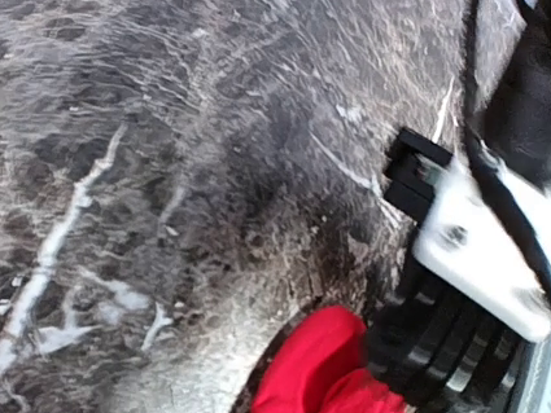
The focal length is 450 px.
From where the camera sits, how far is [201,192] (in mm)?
182

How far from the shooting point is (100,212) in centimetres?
15.5

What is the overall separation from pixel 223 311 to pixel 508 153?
0.397ft

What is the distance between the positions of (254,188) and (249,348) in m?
0.069

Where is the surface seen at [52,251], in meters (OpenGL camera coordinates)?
(-0.078, -0.016, -0.142)

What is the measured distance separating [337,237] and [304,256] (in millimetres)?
24

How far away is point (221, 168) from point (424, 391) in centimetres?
13.0

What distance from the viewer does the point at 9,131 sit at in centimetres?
14.5

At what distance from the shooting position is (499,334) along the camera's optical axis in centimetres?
8.7

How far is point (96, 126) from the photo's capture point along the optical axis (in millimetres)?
165

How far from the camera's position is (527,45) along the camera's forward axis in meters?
0.140

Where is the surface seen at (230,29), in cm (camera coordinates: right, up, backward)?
(-2.2, 9.3, -22.1)

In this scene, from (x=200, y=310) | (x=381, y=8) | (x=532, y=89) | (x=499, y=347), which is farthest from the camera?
(x=381, y=8)

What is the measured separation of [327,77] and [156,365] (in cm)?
18.0

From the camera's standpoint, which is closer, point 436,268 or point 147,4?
point 436,268

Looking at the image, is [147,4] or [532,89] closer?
[532,89]

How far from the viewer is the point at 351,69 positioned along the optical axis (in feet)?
0.867

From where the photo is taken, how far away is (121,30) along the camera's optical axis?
0.607 ft

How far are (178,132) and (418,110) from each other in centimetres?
17.8

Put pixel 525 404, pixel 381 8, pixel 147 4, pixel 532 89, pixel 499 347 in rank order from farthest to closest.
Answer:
pixel 381 8 > pixel 525 404 > pixel 147 4 > pixel 532 89 > pixel 499 347

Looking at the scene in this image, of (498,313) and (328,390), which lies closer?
(498,313)

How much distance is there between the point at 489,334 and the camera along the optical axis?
0.282 ft

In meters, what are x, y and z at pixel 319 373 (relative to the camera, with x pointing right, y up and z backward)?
(0.019, -0.068, -0.173)
